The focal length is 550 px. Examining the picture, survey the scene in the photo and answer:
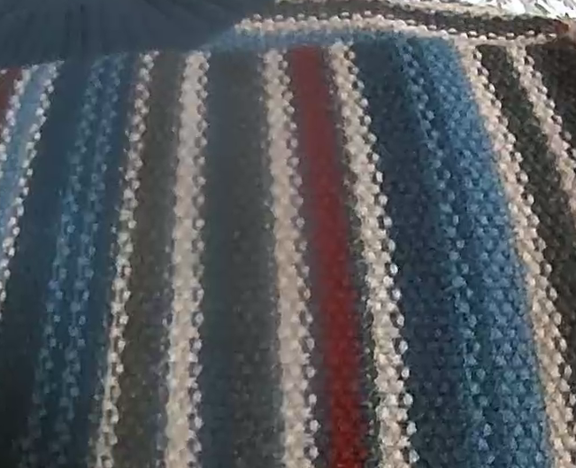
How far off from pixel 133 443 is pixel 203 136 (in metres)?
0.089

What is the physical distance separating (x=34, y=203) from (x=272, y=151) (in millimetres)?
72

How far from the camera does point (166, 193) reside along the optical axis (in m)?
0.150

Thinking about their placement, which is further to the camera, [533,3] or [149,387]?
[533,3]

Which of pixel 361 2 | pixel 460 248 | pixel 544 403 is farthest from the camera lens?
pixel 361 2

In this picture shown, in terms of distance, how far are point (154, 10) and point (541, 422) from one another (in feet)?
0.630

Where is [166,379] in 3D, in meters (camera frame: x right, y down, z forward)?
(-0.029, 0.035, 0.125)

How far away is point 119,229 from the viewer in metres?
0.145

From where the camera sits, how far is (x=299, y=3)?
19.1cm

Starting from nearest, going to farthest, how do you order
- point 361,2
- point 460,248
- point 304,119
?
point 460,248 < point 304,119 < point 361,2

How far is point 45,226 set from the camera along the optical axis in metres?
0.148

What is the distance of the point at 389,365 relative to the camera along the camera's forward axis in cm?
12.5

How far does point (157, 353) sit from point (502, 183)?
0.337ft

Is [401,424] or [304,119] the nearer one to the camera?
[401,424]

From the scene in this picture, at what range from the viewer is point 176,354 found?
0.129m

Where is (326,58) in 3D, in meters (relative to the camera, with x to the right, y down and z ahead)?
(0.014, -0.056, 0.169)

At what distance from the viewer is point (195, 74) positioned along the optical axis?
0.558 feet

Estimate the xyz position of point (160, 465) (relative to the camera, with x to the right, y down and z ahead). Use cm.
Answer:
(-2.9, 5.3, 11.5)

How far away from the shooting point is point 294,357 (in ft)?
0.417

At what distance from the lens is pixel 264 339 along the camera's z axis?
0.424ft

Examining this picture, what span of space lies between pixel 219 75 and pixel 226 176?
40 mm

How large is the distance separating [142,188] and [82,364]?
0.053 m

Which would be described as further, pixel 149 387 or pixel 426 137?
pixel 426 137
